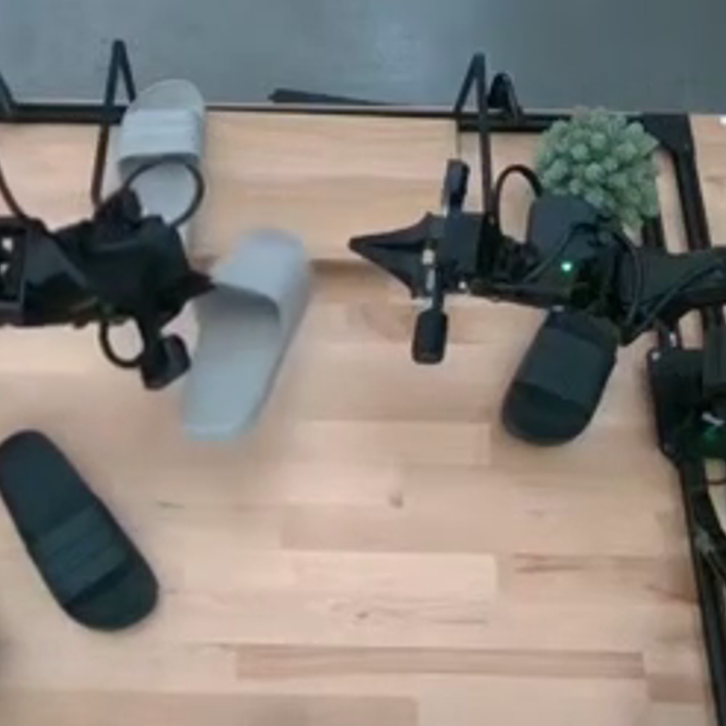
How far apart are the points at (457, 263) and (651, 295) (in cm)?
17.0
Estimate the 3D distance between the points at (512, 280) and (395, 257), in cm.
10.8
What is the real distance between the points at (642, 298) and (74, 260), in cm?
47.7
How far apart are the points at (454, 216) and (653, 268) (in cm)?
18.0
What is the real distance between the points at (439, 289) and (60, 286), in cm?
34.6
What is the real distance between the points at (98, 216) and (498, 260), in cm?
36.9
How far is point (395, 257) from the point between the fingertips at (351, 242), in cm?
4.7
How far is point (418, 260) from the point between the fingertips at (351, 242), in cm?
7.2
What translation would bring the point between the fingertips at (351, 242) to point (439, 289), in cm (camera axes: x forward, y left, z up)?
-2.6, -7.9, -4.4
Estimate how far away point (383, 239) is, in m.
0.875
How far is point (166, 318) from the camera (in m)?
0.845
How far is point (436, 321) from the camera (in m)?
0.828
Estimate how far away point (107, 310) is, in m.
0.805
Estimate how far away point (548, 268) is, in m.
0.791
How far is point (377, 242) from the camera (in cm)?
87.8
